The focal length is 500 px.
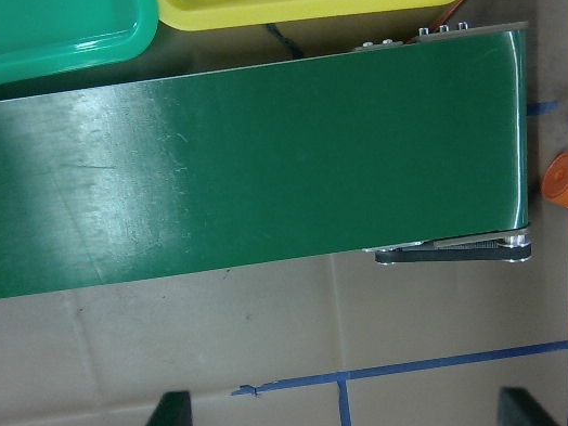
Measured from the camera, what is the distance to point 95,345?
49.8 centimetres

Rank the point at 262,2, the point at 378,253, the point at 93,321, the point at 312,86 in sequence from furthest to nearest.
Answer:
the point at 93,321 > the point at 378,253 > the point at 262,2 > the point at 312,86

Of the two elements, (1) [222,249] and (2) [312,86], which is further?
(1) [222,249]

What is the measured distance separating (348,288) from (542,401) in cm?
24.7

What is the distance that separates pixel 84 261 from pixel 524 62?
0.365m

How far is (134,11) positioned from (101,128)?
111 millimetres

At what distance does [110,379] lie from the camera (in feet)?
1.667

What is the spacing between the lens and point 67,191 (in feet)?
1.259

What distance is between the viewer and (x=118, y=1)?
0.412m

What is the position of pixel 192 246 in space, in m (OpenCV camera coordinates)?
(-0.071, 0.026, 0.394)

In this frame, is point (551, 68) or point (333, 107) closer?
point (333, 107)

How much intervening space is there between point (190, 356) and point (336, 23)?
34.0 cm

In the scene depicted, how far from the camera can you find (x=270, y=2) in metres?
0.392

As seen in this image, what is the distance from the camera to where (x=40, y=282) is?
0.401 meters

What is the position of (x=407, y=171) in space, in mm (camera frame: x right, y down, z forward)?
(93, -31, 377)

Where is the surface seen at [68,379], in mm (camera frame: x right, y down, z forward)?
(-214, 167, 509)

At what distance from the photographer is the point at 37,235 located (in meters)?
0.393

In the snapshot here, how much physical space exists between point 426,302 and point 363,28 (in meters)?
0.262

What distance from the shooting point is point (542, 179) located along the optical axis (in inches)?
17.88

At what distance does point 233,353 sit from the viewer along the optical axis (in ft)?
1.641

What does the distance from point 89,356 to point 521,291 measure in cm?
43.0

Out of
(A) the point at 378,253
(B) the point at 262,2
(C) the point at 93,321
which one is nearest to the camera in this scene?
(B) the point at 262,2
